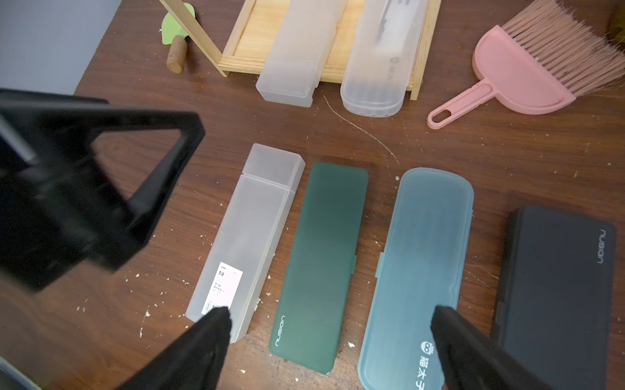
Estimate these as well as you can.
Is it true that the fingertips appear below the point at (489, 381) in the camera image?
No.
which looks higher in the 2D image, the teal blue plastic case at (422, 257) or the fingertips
The teal blue plastic case at (422, 257) is higher in the 2D image.
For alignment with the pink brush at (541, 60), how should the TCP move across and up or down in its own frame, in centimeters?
It's 26.0 centimeters to the right and 10.7 centimeters up in the gripper's frame.
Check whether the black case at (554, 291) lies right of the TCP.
yes
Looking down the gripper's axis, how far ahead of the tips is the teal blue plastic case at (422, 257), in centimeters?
Approx. 11.4 centimeters.
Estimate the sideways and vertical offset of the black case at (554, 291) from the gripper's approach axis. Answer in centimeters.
The sideways and vertical offset from the gripper's axis to the black case at (554, 291) is 20.2 centimeters to the right and 6.6 centimeters down.
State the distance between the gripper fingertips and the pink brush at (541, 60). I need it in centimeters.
Around 36.9 centimeters, I'd say.
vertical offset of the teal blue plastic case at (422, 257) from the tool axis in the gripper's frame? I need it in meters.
You'd move 0.066 meters down.
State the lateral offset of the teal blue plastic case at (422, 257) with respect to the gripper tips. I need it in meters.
I'd say 0.103 meters to the right.
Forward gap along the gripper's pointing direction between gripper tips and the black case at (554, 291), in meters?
Approximately 0.074 meters.
